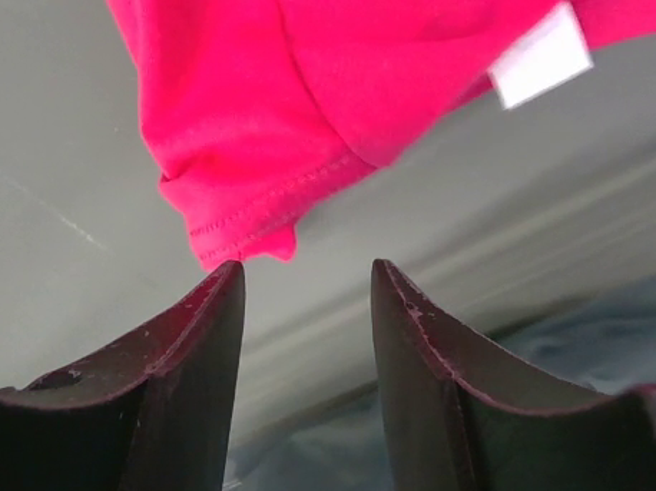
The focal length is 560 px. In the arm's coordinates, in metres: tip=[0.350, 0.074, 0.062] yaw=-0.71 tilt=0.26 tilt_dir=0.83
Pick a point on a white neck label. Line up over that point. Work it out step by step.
White neck label: at (539, 59)
Where the gripper would land: (307, 219)
Gap right in the picture ≈ 0.060 m
Gap up in the picture ≈ 0.048 m
Picture right, in the arm's axes = (cos(yaw), sin(yaw)) = (cos(-0.71), sin(-0.71)) = (0.758, -0.652)
Picture up, in the arm's axes = (-sin(yaw), cos(yaw)) = (0.652, 0.758)
Move = gap right × picture right + gap up × picture up = 0.060 × (0.758, -0.652) + 0.048 × (0.652, 0.758) = (0.077, -0.003) m
Target = tip + move = (0.350, 0.074) + (0.077, -0.003) = (0.427, 0.071) m
Distance to move = √(0.077² + (-0.003)²) = 0.077 m
Already lined up (within 0.02 m)? 0.077 ≥ 0.02, so no
